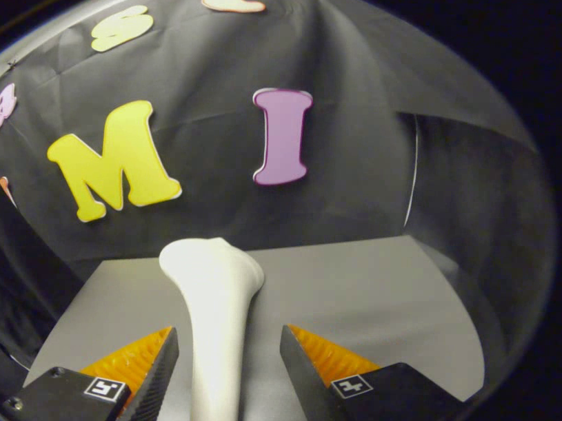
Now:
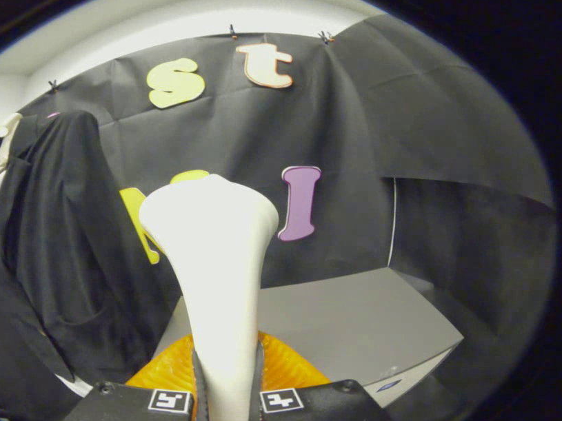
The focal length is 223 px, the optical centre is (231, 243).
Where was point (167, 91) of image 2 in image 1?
[111, 36]
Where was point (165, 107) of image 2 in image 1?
[106, 50]
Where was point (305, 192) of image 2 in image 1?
[290, 123]
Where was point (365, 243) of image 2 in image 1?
[375, 196]
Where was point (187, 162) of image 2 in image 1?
[128, 97]
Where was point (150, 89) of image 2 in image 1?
[94, 38]
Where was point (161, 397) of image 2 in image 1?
on the gripper
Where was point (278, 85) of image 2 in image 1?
[245, 9]
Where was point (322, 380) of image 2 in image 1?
on the gripper
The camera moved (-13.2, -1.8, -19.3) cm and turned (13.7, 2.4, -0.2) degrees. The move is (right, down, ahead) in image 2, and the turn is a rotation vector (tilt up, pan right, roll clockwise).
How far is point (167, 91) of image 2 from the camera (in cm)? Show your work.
Match in image 1: (111, 36)
Lens distortion: too large to triangulate
Estimated depth ~ 55.6 cm
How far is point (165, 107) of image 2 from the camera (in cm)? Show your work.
Match in image 1: (106, 50)
Lens distortion: too large to triangulate
Estimated depth ~ 58.0 cm
